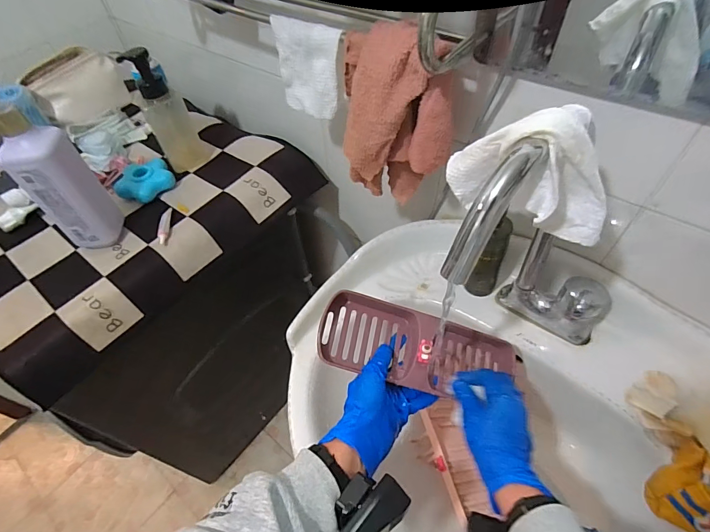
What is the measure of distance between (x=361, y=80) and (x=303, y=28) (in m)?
0.119

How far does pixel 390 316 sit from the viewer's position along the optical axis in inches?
19.03

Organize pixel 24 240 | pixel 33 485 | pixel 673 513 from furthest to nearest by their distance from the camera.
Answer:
1. pixel 33 485
2. pixel 24 240
3. pixel 673 513

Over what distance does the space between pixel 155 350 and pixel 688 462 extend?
79.2 centimetres

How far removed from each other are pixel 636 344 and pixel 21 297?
865 mm

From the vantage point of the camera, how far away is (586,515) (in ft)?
1.611

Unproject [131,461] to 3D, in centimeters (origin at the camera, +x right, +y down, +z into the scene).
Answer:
(-71.1, 62.1, 114.1)

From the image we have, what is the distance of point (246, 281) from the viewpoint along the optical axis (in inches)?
32.82

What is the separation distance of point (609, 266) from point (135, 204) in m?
0.773

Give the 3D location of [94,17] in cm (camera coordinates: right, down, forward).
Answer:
(-63.2, -59.9, 90.6)

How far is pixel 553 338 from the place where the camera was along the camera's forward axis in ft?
1.766

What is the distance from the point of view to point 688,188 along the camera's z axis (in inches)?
16.08

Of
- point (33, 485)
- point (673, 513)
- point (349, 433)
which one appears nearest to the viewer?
point (349, 433)

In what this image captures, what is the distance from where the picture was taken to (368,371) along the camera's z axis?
0.419 m

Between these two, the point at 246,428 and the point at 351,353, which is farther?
the point at 246,428

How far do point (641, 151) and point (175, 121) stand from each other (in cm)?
68.0

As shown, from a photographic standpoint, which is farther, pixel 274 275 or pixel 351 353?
pixel 274 275

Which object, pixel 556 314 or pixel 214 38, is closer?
pixel 556 314

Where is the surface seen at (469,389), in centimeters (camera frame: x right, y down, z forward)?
(13.0, 14.4, 44.4)

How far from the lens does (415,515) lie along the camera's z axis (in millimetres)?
500

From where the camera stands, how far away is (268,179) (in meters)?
0.693

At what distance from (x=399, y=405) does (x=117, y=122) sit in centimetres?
79.4

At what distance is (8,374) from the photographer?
483 millimetres
